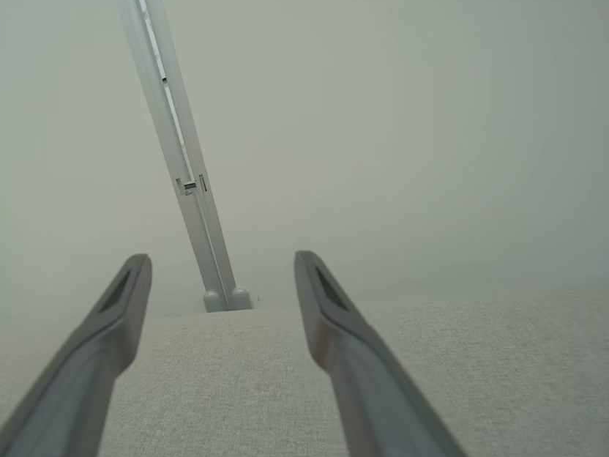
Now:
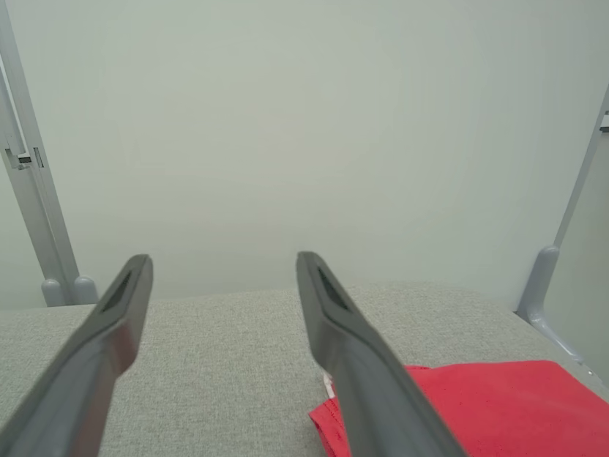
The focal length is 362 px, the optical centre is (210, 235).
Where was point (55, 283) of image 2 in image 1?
[215, 295]
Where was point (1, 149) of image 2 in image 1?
[172, 178]
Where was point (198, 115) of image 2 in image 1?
[352, 126]
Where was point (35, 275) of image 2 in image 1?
[198, 287]
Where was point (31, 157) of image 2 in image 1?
[196, 183]
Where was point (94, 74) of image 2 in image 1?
[250, 102]
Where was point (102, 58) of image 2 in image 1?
[257, 87]
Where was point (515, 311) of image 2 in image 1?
out of view
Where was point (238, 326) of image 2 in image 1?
[435, 327]
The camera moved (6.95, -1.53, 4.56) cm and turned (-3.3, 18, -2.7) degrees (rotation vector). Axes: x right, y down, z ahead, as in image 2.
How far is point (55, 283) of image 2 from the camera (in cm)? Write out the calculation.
Same point in image 1: (215, 295)
Lens distortion: small
Corrected for the turn = (215, 295) rotated by (3.3, -18, 2.7) degrees = (96, 273)
Parallax in x = 96 - 55 = 41 px
Pixels from centre = 96 - 210 = -114 px
Depth = (focal length · move right - pixels from centre · move ahead) / parallax = (362 · 6.95 - (-114) · 4.56) / 41 = (2515.9 - (-519.84)) / 41 = 3035.74 / 41 = 74.0 cm
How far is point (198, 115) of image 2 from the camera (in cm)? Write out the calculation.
Same point in image 1: (352, 126)
Lens distortion: small
Corrected for the turn = (352, 126) rotated by (3.3, -18, 2.7) degrees = (238, 115)
Parallax in x = 238 - 198 = 40 px
Pixels from centre = 238 - 210 = 28 px
Depth = (focal length · move right - pixels from centre · move ahead) / parallax = (362 · 6.95 - 28 · 4.56) / 40 = (2515.9 - 127.68) / 40 = 2388.22 / 40 = 59.7 cm
